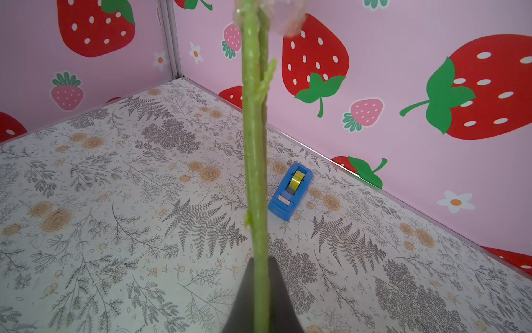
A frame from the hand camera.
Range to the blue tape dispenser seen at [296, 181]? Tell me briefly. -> Somewhere near 38.9 centimeters.
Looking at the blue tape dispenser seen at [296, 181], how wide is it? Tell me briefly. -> 5.4 centimeters or so.
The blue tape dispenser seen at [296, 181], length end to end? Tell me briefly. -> 12.2 centimeters, roughly.
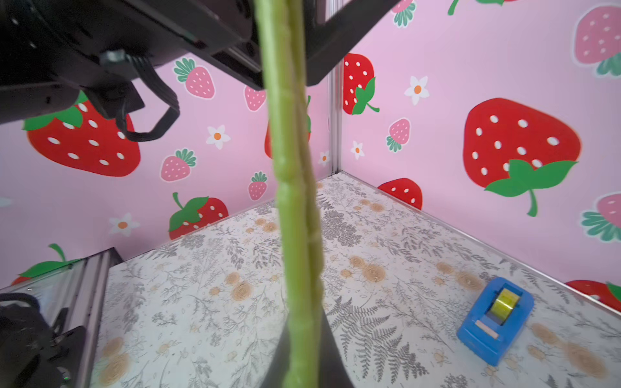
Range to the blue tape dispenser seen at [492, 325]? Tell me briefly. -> Somewhere near 30.8 centimeters.
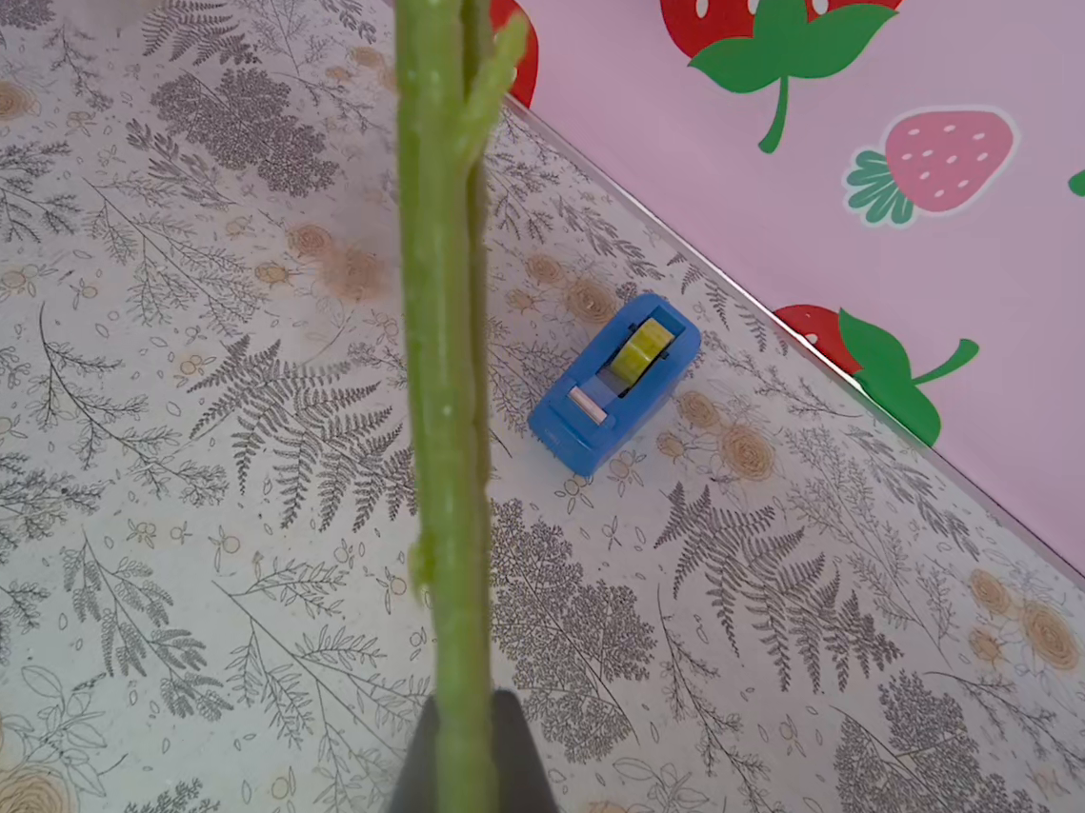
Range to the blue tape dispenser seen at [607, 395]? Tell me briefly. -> Somewhere near 39.0 centimeters.
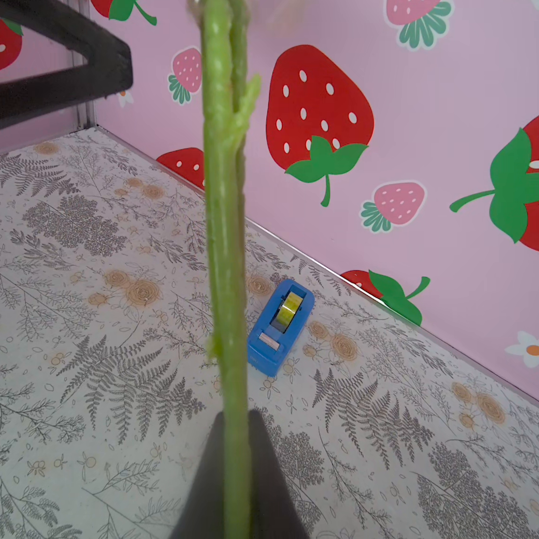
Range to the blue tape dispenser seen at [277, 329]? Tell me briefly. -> Somewhere near 39.2 centimeters.
